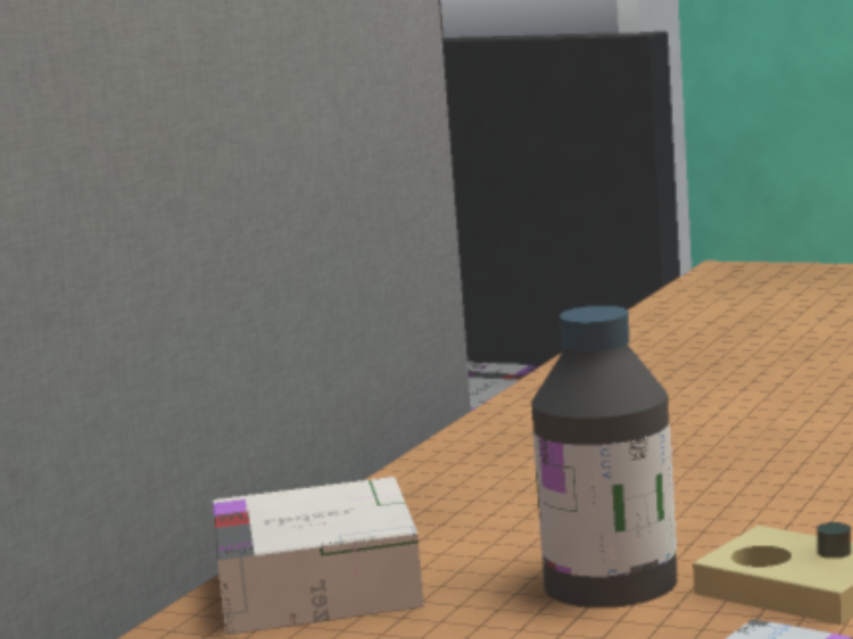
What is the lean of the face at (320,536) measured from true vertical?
Around 88°.

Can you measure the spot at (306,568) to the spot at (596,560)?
Around 0.126 m.

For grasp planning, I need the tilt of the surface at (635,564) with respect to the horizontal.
Around 89°.

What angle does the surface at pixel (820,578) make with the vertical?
Around 88°.

